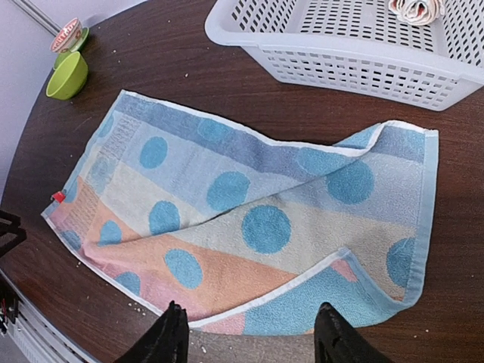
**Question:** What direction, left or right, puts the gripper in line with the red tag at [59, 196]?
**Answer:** Left

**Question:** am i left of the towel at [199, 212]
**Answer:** Nope

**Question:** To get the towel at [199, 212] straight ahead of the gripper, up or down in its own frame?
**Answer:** Down

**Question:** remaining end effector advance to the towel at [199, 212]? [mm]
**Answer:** Around 162 mm

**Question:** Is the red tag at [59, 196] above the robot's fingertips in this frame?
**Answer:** Yep

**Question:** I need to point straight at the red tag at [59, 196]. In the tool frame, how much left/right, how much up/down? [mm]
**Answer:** Left: 300 mm, down: 71 mm

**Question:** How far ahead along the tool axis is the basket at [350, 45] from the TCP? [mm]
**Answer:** Around 104 mm

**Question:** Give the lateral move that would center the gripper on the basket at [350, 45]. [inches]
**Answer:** Right: 2.6 in

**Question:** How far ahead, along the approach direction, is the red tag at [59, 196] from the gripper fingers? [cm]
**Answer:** Around 23.2 cm

